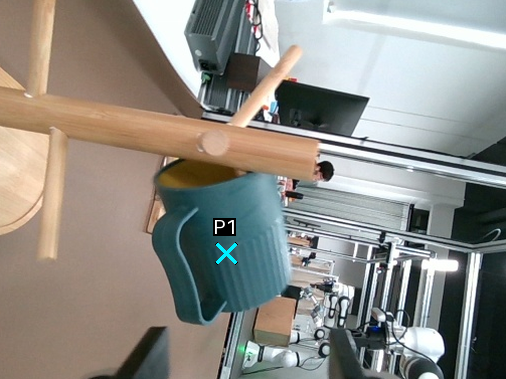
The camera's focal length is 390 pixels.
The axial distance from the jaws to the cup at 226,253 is 55 mm.
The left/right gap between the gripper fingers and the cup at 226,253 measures 16 mm left.
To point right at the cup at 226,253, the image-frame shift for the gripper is up.
